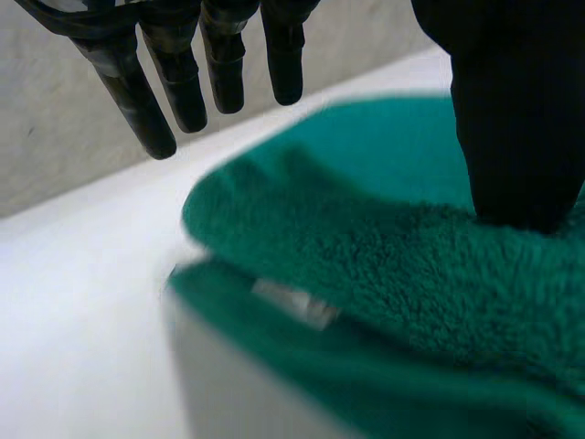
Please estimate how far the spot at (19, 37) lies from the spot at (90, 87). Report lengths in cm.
9.5 cm
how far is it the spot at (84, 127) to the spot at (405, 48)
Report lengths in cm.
62.0 cm
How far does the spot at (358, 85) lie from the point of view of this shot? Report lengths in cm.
66.0 cm
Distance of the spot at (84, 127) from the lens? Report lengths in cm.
53.9 cm
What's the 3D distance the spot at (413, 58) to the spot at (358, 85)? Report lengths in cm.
16.0 cm
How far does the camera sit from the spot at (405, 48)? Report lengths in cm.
73.5 cm
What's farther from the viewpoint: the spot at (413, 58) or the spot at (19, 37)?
The spot at (413, 58)
